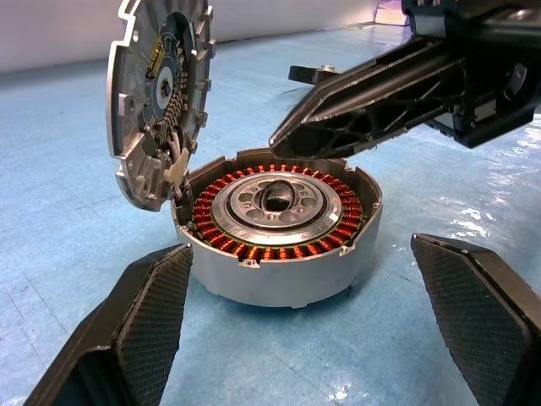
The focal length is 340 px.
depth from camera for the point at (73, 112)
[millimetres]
Its depth is about 314 millimetres.
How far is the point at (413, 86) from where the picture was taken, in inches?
Somewhere near 4.0 inches.
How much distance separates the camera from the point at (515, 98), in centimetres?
Close to 10.9 centimetres.
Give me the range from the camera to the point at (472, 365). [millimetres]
About 75 millimetres.
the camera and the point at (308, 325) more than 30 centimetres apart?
no
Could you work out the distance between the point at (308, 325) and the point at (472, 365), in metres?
Close to 0.063 metres.
